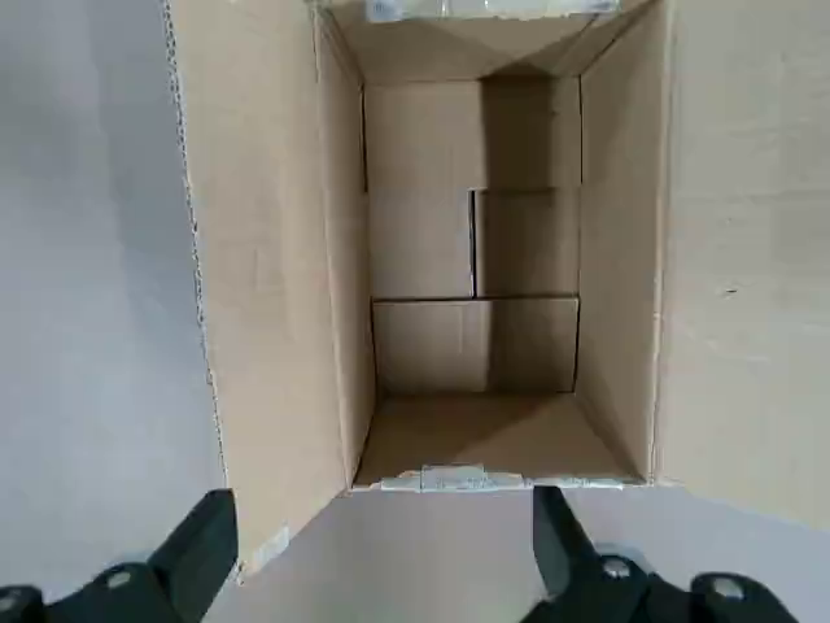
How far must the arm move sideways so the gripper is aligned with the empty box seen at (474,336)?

7.0 cm to the right

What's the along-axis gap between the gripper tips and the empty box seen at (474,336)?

40.0 cm

